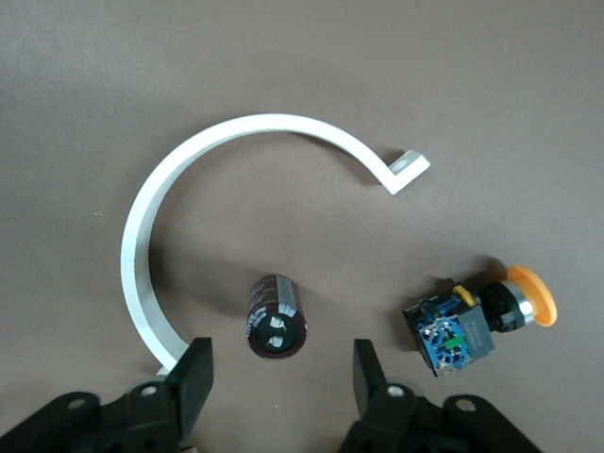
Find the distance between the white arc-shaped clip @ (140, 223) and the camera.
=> 179 millimetres
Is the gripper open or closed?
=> Open
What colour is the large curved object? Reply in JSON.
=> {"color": "white"}
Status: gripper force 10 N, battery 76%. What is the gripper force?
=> The gripper force is 10 N.
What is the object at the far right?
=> A switch with an orange knob
